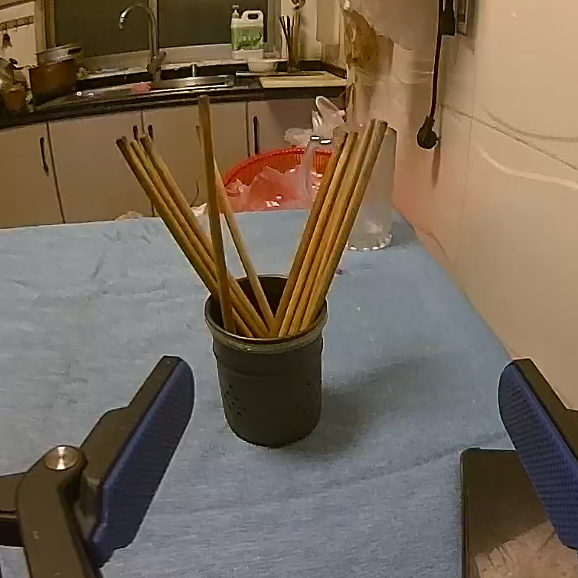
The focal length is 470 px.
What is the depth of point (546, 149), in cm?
49.7
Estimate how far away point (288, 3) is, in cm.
184.6
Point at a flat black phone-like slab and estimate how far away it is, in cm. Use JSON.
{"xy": [519, 560], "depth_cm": 21.1}
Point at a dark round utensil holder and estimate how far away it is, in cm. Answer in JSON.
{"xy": [268, 380], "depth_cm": 28.2}
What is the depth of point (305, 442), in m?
0.31
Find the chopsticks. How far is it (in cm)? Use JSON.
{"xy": [244, 258], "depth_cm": 33.4}
